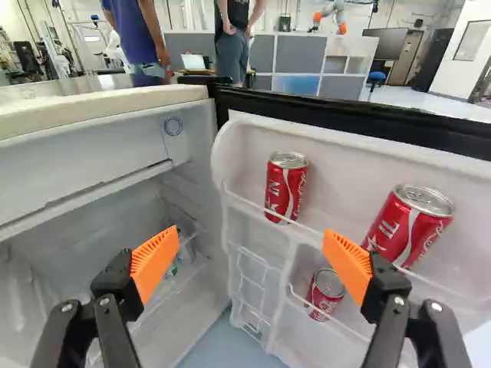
narrower than 9 centimetres, the red can located at (287, 166)? Return a boolean.
=> true
Using depth, how far is the red can located at (287, 166) from the fridge located at (108, 168)? I need it in centimeters. Number only.
=> 30.3
Which is the more faraway one, the fridge or the red can located at (287, 166)?
=> fridge
Work out how long the red can located at (287, 166) is. I need it in centimeters. Number only.
=> 9.3
